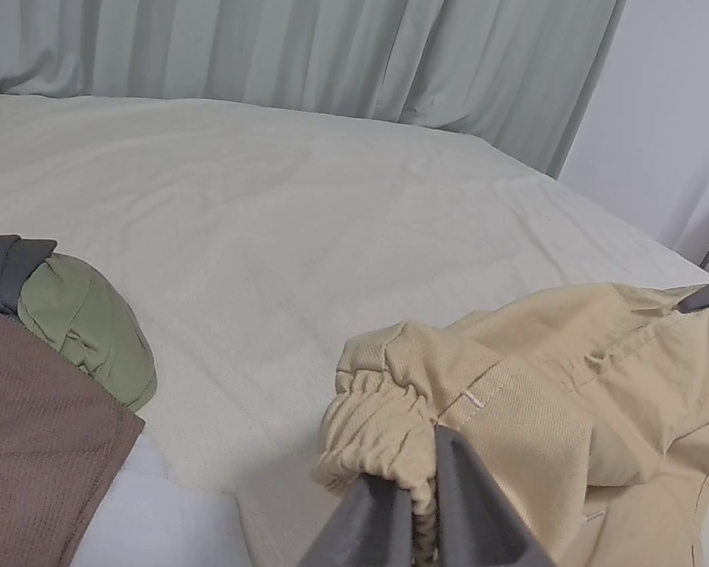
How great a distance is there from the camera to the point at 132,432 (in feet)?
0.62

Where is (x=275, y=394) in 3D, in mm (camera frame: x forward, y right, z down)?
(254, -59, 81)

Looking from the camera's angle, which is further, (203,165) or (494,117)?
(494,117)

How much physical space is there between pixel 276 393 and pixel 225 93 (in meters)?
1.08

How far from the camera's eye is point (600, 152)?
1701mm

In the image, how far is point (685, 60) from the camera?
3.806 ft

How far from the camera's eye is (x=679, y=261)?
29.23 inches

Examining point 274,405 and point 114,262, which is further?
point 114,262

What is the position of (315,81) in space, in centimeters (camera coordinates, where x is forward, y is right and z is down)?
(110.3, -15.4, -69.3)

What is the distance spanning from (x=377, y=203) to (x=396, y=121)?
0.92 m

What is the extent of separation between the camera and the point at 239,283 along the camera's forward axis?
34.1 cm

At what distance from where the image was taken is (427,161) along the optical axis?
2.880 ft

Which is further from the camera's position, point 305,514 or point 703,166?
point 703,166

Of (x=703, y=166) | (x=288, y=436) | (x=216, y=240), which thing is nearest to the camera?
(x=288, y=436)

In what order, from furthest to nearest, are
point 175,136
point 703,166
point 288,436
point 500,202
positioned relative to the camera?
point 703,166
point 500,202
point 175,136
point 288,436

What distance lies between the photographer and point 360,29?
104.6 centimetres

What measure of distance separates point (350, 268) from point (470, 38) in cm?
132.8

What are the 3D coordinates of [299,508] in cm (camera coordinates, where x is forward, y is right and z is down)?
(19.2, -3.6, 13.4)

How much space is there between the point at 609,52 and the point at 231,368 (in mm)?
2410

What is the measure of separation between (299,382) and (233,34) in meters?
1.09

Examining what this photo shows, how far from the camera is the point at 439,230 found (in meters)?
0.53

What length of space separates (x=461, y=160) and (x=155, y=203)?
0.86 m

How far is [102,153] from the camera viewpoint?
1.663ft
